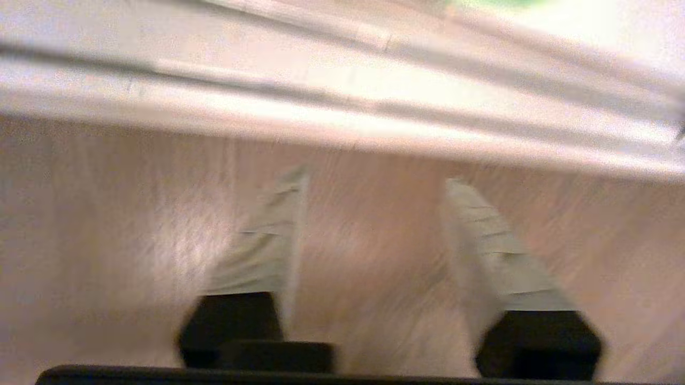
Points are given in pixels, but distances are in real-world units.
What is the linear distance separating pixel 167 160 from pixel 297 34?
15.1 cm

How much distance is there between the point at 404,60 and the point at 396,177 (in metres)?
0.160

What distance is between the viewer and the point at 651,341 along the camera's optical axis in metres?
1.133

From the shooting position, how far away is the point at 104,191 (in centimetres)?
26.9

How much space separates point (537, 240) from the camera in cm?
56.2

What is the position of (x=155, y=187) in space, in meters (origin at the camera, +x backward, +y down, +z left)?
(-0.283, -0.008, 0.154)

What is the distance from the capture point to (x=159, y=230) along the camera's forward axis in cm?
30.1

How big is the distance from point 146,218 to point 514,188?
0.441m

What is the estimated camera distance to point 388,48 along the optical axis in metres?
0.232

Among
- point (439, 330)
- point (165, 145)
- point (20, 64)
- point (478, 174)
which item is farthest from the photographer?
point (439, 330)

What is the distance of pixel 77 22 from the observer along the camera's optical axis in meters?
0.165

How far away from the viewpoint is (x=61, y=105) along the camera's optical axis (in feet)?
0.602

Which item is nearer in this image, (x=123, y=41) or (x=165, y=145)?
(x=123, y=41)

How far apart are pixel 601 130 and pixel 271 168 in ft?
1.161

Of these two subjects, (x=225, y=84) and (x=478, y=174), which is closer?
(x=225, y=84)

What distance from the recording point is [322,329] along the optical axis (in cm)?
45.1

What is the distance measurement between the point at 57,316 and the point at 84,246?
7.6 centimetres

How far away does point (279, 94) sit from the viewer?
22.1 cm

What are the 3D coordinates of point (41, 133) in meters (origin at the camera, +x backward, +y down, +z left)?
(-0.236, -0.044, 0.208)

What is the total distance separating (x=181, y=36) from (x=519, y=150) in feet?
1.003

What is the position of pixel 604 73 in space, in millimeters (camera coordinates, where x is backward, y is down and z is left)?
(-324, -117, -246)

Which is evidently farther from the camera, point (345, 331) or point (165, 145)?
point (345, 331)

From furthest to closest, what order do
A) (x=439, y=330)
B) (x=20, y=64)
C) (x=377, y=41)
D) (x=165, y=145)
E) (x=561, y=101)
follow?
(x=439, y=330), (x=561, y=101), (x=165, y=145), (x=377, y=41), (x=20, y=64)
